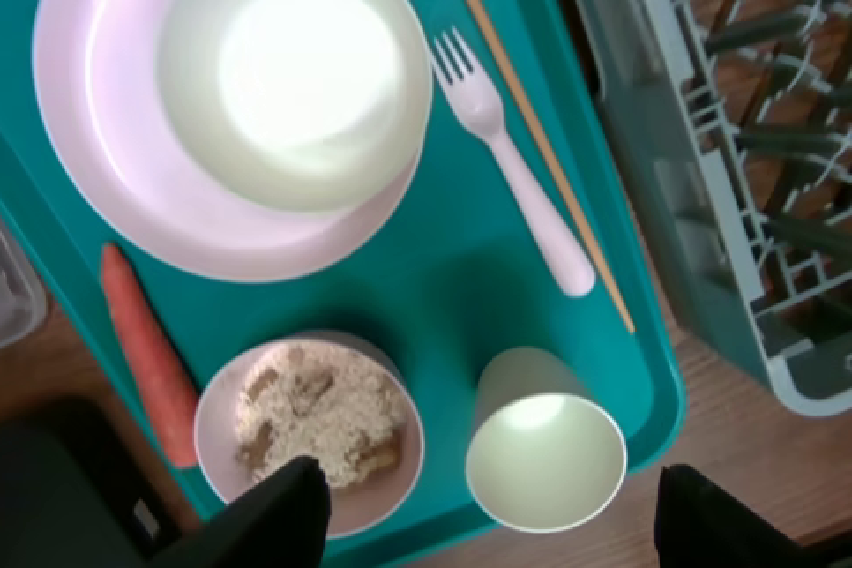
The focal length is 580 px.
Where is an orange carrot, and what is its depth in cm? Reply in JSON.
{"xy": [168, 396], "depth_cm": 31.3}
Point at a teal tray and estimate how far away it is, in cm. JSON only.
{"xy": [443, 291], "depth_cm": 33.2}
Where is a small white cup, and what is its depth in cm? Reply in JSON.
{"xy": [545, 461], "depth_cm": 30.0}
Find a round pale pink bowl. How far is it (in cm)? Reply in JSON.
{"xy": [369, 501], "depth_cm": 32.8}
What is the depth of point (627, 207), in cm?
31.4
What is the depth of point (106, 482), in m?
0.32
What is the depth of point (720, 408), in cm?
37.1
